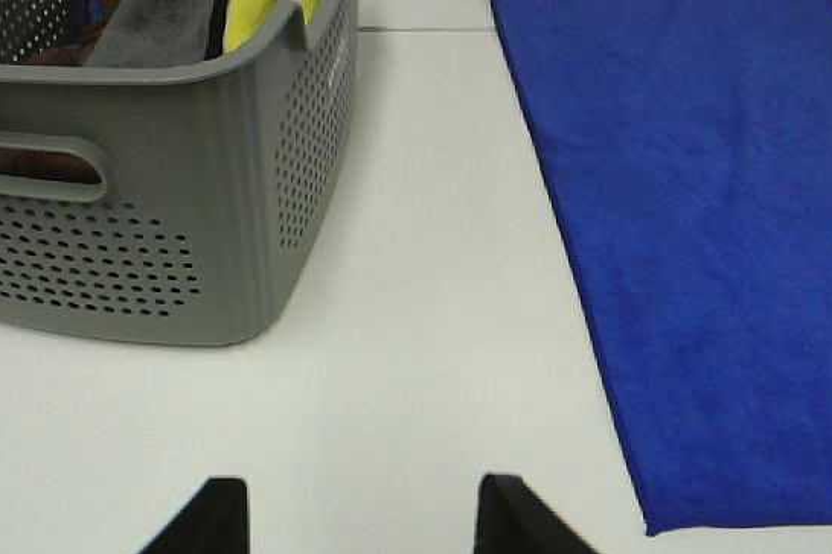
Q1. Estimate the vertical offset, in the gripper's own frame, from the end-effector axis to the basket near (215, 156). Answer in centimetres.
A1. up by 2.7

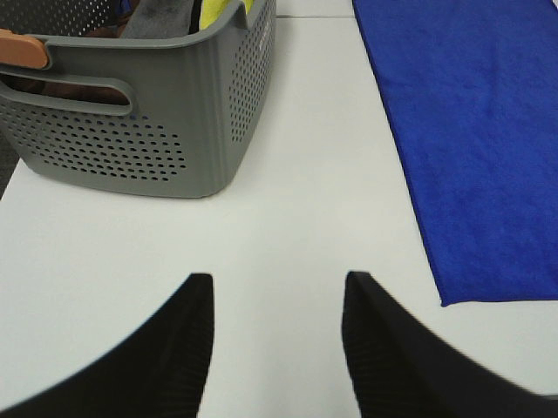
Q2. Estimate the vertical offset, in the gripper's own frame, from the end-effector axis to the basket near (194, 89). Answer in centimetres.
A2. up by 2.7

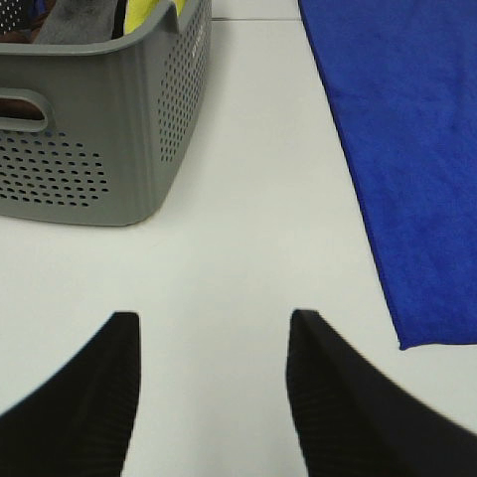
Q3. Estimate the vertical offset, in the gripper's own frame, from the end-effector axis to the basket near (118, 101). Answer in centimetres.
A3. up by 2.7

